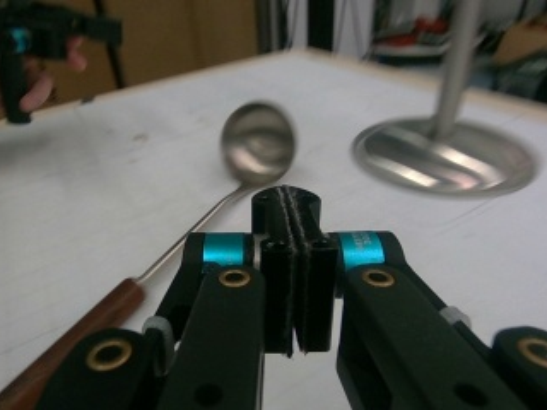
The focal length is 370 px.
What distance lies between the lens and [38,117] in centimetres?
48.8

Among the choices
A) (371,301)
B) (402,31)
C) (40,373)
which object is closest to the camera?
(371,301)

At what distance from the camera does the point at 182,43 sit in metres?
1.734

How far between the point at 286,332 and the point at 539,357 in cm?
4.1

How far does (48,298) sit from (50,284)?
13mm

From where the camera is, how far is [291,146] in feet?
0.979

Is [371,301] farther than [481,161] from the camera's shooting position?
No

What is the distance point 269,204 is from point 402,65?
290.5cm

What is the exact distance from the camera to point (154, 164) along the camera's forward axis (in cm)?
35.2

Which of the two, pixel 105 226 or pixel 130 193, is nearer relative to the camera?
pixel 105 226

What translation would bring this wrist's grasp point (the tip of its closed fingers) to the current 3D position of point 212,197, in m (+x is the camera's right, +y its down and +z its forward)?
(-0.049, -0.013, 0.187)

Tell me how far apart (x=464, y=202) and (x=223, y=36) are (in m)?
1.802

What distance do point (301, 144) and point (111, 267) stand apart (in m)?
0.213

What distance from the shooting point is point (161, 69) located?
1738 millimetres

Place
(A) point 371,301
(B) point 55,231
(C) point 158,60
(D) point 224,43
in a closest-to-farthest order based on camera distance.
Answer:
(A) point 371,301, (B) point 55,231, (C) point 158,60, (D) point 224,43

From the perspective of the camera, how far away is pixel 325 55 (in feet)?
2.156

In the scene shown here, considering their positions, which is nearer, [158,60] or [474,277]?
[474,277]

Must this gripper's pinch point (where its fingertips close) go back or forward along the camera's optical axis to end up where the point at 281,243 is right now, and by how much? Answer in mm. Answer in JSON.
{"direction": "back", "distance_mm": 37}

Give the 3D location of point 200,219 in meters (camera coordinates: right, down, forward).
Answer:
(-0.055, 0.011, 0.275)

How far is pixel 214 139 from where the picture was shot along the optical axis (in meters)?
0.391

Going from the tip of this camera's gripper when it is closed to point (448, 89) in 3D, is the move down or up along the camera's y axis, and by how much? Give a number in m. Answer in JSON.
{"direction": "up", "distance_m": 0.099}

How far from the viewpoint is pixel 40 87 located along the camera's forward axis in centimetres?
32.2

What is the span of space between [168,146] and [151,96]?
18.9cm

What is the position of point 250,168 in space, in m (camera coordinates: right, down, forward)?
(-0.020, -0.030, 0.307)

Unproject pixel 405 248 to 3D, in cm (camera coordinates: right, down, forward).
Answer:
(8.2, 2.7, 23.8)

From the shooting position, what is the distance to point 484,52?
275.4cm

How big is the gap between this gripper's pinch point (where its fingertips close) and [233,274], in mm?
46
